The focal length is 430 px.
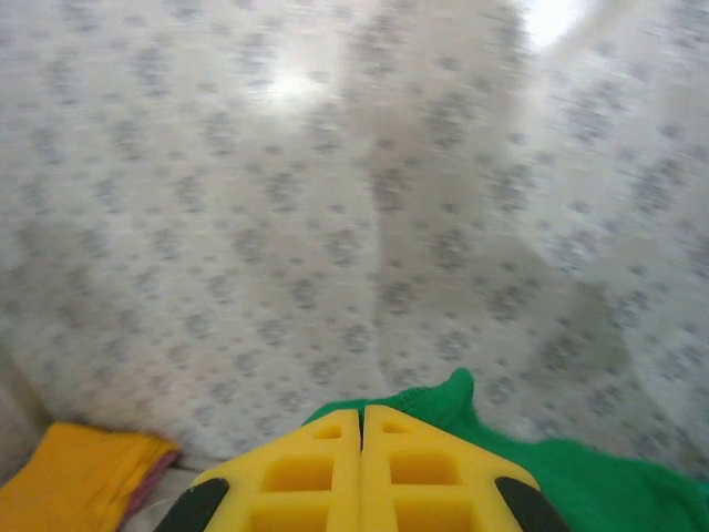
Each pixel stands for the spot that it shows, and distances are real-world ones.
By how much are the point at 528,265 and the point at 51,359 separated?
0.785m

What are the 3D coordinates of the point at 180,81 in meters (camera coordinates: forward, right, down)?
(0.426, -0.174, -0.183)

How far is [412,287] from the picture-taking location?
1.574 feet

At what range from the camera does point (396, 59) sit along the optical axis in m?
0.367

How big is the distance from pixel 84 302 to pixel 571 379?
670mm

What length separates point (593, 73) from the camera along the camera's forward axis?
0.336 m

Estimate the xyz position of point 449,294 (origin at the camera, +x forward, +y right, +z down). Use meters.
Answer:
(0.472, 0.102, 0.030)

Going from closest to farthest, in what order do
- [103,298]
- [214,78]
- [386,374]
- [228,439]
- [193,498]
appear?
1. [193,498]
2. [214,78]
3. [386,374]
4. [103,298]
5. [228,439]

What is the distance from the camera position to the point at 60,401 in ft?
2.661

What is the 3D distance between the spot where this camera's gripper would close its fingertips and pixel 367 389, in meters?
0.503

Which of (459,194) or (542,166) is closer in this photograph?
(542,166)

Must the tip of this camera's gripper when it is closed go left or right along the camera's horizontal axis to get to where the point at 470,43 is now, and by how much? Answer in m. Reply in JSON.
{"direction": "right", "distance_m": 0.091}

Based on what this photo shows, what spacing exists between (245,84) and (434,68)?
179mm

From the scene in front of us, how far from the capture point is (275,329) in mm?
567

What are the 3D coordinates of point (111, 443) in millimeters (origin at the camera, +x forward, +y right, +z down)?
(756, -432, 313)

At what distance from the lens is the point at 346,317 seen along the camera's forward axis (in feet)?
1.724

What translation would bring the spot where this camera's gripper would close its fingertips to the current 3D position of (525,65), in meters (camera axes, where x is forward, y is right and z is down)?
(0.252, 0.135, -0.197)

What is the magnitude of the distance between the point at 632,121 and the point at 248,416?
24.49 inches

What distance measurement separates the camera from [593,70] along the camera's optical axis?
1.098ft

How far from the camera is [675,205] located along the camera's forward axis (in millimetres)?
369

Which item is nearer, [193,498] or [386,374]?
[193,498]

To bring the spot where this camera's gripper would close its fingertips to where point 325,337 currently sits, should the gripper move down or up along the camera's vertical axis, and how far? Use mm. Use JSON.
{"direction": "down", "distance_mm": 55}

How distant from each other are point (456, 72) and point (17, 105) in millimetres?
488

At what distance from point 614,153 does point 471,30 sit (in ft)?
0.516

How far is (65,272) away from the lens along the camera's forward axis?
61.5 cm

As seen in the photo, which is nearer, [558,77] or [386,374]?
[558,77]

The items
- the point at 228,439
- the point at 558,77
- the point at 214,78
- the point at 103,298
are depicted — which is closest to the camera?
the point at 558,77
